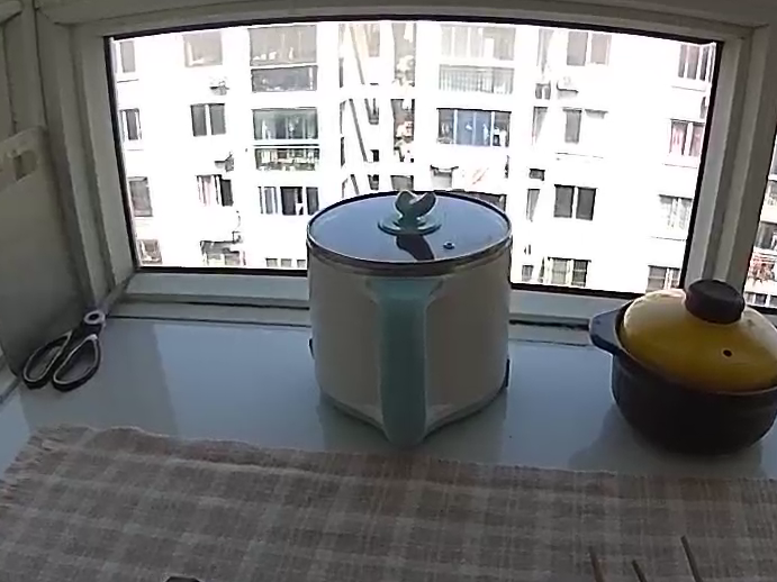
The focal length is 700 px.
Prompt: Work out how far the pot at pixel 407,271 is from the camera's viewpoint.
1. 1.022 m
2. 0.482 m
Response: 2. 0.482 m

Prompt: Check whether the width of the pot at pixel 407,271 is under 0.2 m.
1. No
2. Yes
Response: 2. Yes

